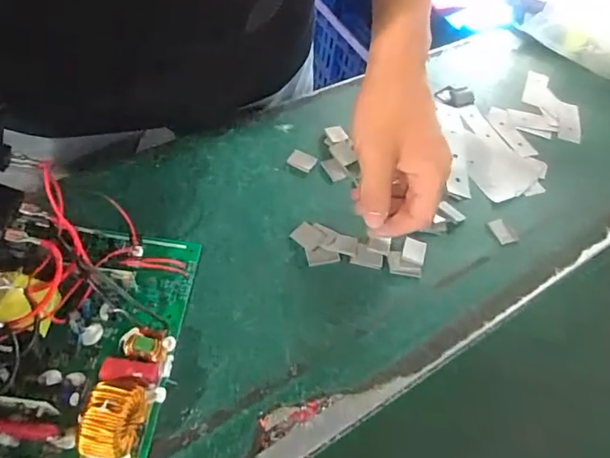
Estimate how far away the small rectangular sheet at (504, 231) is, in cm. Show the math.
Endpoints: (492, 220), (511, 243)
Real size ≈ 2.6 cm
Size in the image = √((511 − 492)² + (243 − 220)²) = 30 px
Focal length ≈ 480 px
Depth = focal length × real size ÷ size in the image = 480 × 2.6 ÷ 30 = 41.6 cm
